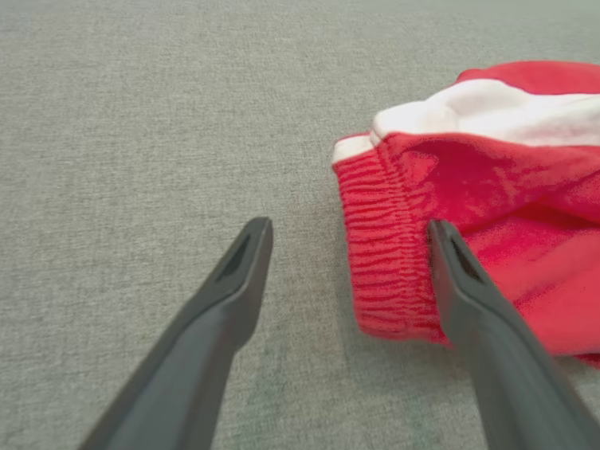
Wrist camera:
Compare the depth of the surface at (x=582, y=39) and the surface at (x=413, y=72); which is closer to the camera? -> The surface at (x=413, y=72)
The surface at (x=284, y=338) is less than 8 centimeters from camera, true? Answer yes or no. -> No
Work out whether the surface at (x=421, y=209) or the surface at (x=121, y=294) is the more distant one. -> The surface at (x=121, y=294)
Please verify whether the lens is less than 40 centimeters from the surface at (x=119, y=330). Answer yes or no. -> Yes
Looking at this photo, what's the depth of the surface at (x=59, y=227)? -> About 16.8 centimeters
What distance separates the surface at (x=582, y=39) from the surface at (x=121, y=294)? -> About 41.7 centimeters
